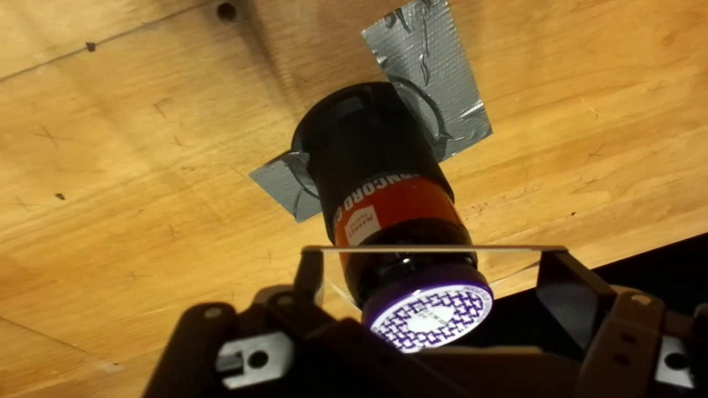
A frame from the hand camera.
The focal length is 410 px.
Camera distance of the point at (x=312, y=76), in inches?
It's roughly 9.5 inches from the lens.
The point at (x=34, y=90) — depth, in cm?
Estimated at 21.2 centimetres.
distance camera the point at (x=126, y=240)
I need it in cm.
About 30.8 centimetres.
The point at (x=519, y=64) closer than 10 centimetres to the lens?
No.
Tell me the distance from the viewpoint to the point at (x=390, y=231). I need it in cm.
20.1 centimetres, roughly.
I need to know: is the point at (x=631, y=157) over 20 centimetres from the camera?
Yes.
